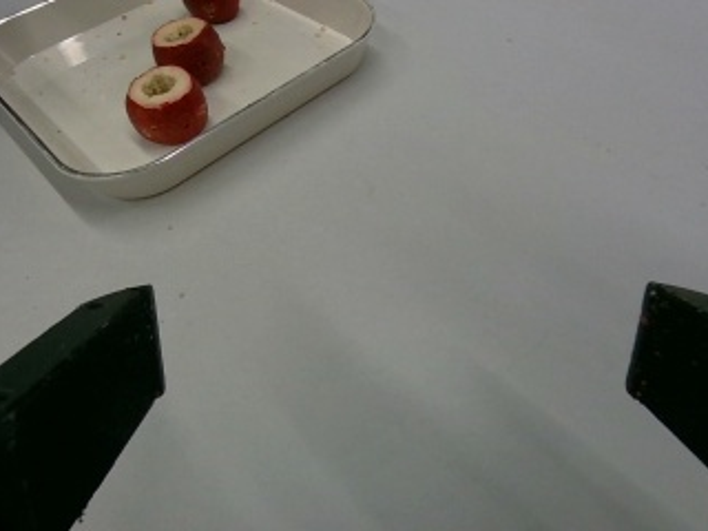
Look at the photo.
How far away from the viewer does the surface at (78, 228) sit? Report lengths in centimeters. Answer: 17.4 cm
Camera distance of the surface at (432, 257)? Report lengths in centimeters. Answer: 15.7 cm
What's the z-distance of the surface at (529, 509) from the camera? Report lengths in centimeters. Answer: 11.3 cm
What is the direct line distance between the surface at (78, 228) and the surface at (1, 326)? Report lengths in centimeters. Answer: 4.2 cm
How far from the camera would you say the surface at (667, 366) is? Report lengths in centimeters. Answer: 8.1 cm
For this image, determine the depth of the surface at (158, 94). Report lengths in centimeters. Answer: 19.2 cm
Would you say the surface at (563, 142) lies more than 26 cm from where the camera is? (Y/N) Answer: N
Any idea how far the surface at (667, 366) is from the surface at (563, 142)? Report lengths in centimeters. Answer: 12.5 cm
